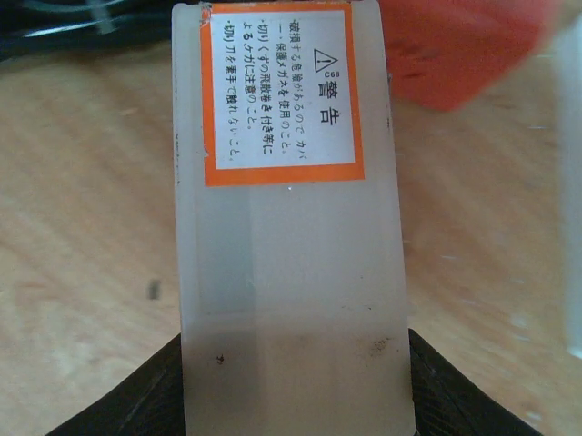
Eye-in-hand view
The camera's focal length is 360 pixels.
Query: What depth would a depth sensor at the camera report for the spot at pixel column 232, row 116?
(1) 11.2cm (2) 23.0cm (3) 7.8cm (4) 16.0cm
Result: (3)
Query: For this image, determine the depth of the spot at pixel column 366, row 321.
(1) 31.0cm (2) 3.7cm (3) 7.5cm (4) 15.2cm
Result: (3)
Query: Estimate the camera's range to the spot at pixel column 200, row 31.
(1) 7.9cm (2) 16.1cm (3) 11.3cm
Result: (1)
